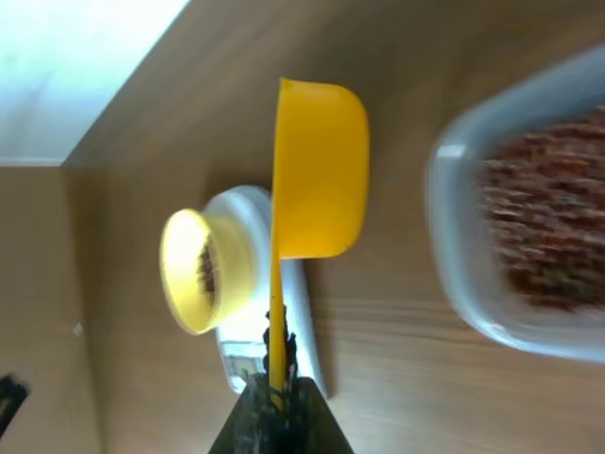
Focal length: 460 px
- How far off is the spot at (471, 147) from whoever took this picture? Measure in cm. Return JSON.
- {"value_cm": 22.8}
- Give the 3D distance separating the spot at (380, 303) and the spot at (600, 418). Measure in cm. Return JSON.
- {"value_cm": 16.1}
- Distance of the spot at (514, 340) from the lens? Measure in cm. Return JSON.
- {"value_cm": 21.3}
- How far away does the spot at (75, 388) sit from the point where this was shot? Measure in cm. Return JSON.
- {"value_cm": 108.7}
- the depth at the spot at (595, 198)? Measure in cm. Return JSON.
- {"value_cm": 21.0}
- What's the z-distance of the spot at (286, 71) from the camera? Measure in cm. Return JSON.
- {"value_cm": 44.3}
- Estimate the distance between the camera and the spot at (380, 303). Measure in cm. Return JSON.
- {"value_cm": 37.1}
